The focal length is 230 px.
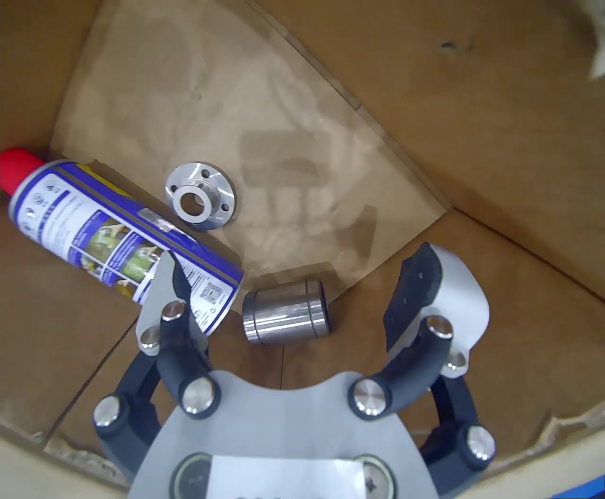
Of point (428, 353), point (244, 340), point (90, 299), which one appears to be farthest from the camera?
point (244, 340)

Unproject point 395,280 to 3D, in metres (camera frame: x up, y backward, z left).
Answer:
(-0.031, -0.181, -0.082)

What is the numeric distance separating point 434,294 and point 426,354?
0.066ft

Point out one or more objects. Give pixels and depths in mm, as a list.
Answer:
- flange [201,195]: 167 mm
- steel cylinder [284,312]: 183 mm
- spray can [118,246]: 144 mm

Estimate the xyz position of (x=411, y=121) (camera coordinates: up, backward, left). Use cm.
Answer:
(6.6, -11.8, -6.3)

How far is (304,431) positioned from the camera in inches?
2.07

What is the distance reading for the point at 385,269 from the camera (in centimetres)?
19.8

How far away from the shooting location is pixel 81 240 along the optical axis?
138mm

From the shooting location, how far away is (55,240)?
13.7 cm

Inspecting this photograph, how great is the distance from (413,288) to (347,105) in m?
0.133

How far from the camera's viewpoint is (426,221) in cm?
18.7

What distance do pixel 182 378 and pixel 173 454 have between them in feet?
0.061

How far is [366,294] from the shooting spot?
0.197 metres

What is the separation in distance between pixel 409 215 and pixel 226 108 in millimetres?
166

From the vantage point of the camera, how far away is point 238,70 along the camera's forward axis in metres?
0.146

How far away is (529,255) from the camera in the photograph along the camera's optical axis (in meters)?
0.116

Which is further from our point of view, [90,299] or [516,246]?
[90,299]

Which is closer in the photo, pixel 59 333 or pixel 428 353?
pixel 428 353
